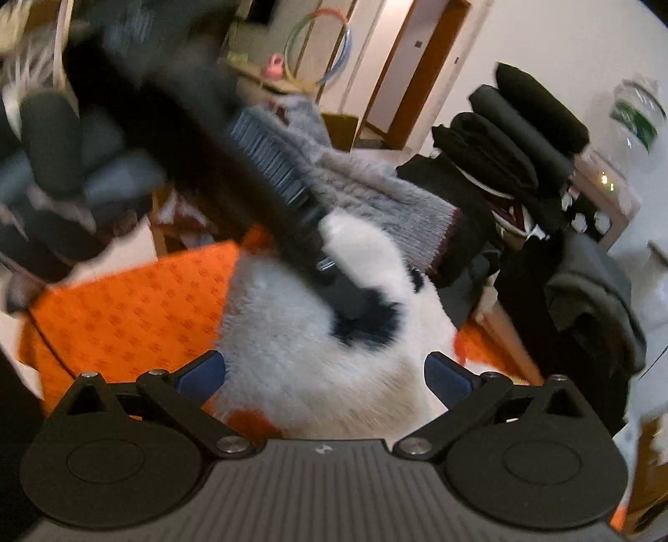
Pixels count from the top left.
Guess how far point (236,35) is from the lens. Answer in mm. ~2993 mm.
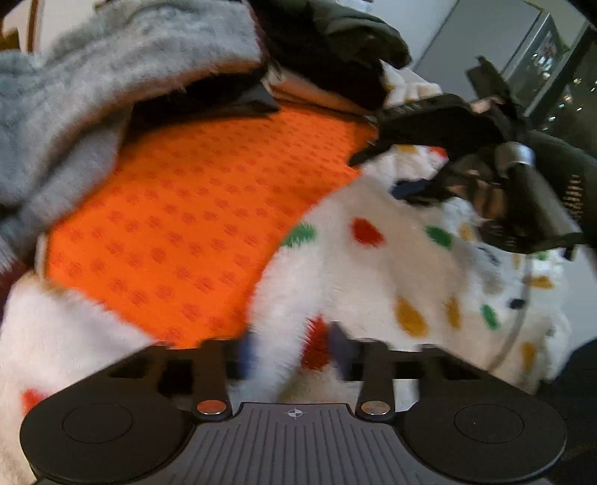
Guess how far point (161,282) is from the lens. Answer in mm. ~162 mm.
